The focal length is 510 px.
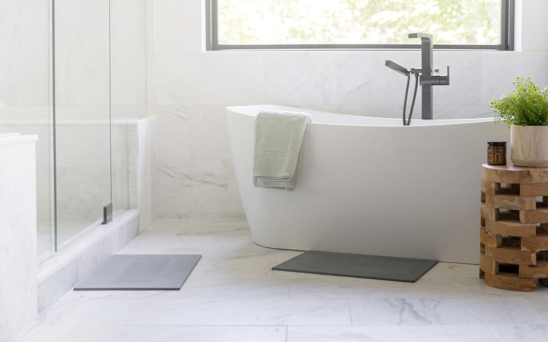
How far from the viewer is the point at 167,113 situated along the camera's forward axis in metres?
3.17

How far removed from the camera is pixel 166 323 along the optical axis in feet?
5.19

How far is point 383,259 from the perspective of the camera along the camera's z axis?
7.28ft

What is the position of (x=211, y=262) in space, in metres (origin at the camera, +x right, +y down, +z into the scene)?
(-0.28, 0.41, 2.26)

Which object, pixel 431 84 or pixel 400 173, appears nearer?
pixel 400 173

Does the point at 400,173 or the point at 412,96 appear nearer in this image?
the point at 400,173

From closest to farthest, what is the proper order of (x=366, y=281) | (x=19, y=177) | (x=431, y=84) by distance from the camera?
(x=19, y=177) → (x=366, y=281) → (x=431, y=84)

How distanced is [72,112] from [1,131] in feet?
1.33

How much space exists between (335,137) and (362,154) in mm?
136

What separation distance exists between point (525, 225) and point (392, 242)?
0.60m

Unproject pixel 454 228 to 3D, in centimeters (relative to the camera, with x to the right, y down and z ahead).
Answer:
(75, 24, 212)

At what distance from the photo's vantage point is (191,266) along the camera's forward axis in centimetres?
216

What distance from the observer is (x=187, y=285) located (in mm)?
1942

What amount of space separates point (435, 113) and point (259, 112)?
53.3 inches

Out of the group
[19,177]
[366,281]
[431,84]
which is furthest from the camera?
[431,84]

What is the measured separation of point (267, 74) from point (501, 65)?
4.66 feet

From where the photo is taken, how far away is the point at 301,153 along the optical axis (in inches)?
87.6

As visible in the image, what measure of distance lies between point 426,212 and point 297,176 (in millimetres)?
562

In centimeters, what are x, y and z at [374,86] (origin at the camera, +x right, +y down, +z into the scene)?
(62, -52, 312)

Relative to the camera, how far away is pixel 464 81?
3.11 meters

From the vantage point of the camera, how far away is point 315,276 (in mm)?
2049

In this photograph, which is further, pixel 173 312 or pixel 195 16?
pixel 195 16

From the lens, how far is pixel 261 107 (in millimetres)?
2943
